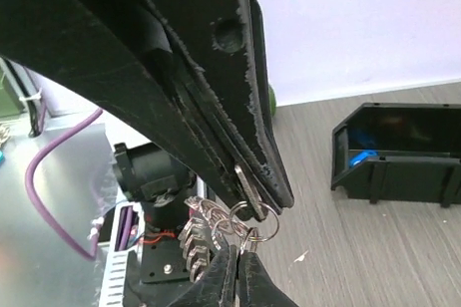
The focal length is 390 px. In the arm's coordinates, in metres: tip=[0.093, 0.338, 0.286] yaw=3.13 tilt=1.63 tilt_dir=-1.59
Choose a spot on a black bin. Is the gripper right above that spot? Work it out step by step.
Black bin: pixel (412, 160)
Where the gripper would land: (236, 259)
Gap right in the image ≈ 0.180 m
Gap up in the image ≈ 0.262 m
Image right, in the arm's axes = (cos(yaw), sin(yaw)) = (cos(3.13), sin(3.13)) = (-1.000, 0.012)
Image up, in the arm's axes = (-sin(yaw), cos(yaw)) = (-0.012, -1.000)
Move = gap right × image right + gap up × image up = 0.180 × (-1.000, 0.012) + 0.262 × (-0.012, -1.000) = (-0.183, -0.260) m
Target = tip + move = (0.093, 0.338) + (-0.183, -0.260) = (-0.090, 0.078) m
Length of the move = √((-0.183)² + (-0.260)²) = 0.318 m
Lined up (within 0.02 m)? 0.318 ≥ 0.02, so no
